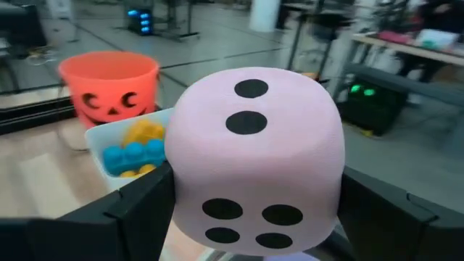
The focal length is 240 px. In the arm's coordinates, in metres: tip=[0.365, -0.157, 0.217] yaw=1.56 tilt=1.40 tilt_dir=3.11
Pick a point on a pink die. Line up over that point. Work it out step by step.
Pink die: pixel (255, 147)
Going straight down, the gripper lands at: (254, 172)
Offset right in the image ~ -0.004 m
Offset up in the image ~ -0.013 m (measured in the arm's xy plane; from this camera angle, the point appears above the landing spot)
Image right, in the arm's axes = (cos(yaw), sin(yaw)) = (cos(1.56), sin(1.56)) = (0.011, 1.000)
Image up, in the arm's axes = (-sin(yaw), cos(yaw)) = (-1.000, 0.011)
Move = offset right * image right + offset up * image up = -0.004 * (0.011, 1.000) + (-0.013) * (-1.000, 0.011) = (0.013, -0.004) m
Target = tip + move = (0.365, -0.157) + (0.013, -0.004) = (0.378, -0.161) m
Distance to move = sqrt(0.013**2 + (-0.004)**2) = 0.014 m
Already lined up (within 0.02 m)? 0.014 < 0.02, so yes
